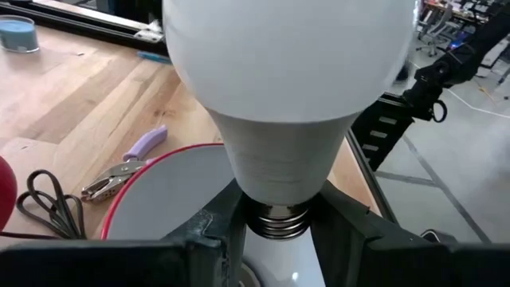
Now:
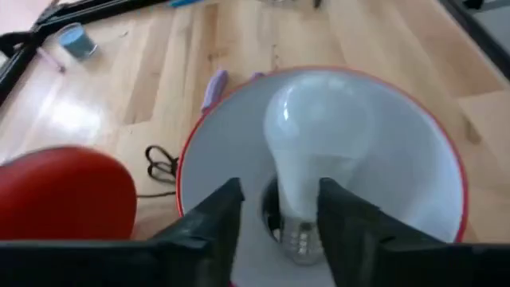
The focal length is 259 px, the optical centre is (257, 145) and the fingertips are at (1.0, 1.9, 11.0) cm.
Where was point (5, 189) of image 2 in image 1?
out of view
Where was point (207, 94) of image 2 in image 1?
[138, 144]
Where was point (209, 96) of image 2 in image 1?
[139, 146]
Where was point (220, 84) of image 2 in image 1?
[157, 140]
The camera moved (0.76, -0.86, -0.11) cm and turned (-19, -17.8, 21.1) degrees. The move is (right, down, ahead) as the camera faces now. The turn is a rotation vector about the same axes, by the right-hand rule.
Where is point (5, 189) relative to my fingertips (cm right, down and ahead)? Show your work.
In image 1: out of view, so can't triangulate
Estimated depth ≈ 16.1 cm
Right of the camera = (x − centre x) × depth / focal length = (5 − 257) × 16.1 / 259 = -15.7 cm
Down from the camera = (y − centre y) × depth / focal length = (189 − 145) × 16.1 / 259 = 2.7 cm
Offset = (right, down, depth) − fingertips = (-15.7, 2.7, 16.1) − (1.0, 1.9, 11.0) = (-16.7, 0.8, 5.1) cm
Between the fingers? no
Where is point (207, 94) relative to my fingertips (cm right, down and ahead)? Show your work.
In image 1: (138, 144)
Lens distortion: small
Corrected for the turn = (138, 144) rotated by (19, 17.8, -21.1) degrees = (214, 88)
Parallax in x = 214 − 207 = 7 px, too small to triangulate
Estimated depth ≈ 33.9 cm
Right of the camera = (x − centre x) × depth / focal length = (207 − 257) × 33.9 / 259 = -6.5 cm
Down from the camera = (y − centre y) × depth / focal length = (94 − 145) × 33.9 / 259 = -6.7 cm
Offset = (right, down, depth) − fingertips = (-6.5, -6.7, 33.9) − (1.0, 1.9, 11.0) = (-7.5, -8.6, 22.9) cm
Between the fingers? no
